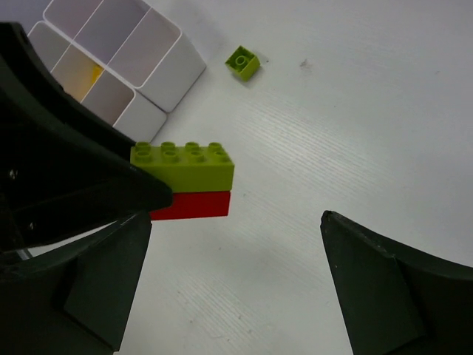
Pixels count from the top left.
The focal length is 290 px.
Q: If the small green lego located at (243, 62) and the red brick located at (193, 205) swapped places, would the small green lego located at (243, 62) look smaller to the camera afterward?
A: No
Q: If a depth map placed the red brick located at (193, 205) at the distance where the small green lego located at (243, 62) really is, would the mapped distance for the red brick located at (193, 205) be too low or too high?
A: Too high
Q: If you spun the picture half a turn, which of the small green lego located at (243, 62) or the green brick located at (188, 166) would sit lower in the frame?
A: The small green lego
Q: When handing tools across in bottom-to-top image order, which of the small green lego located at (243, 62) or the green brick located at (188, 166) passes over first?
A: The green brick
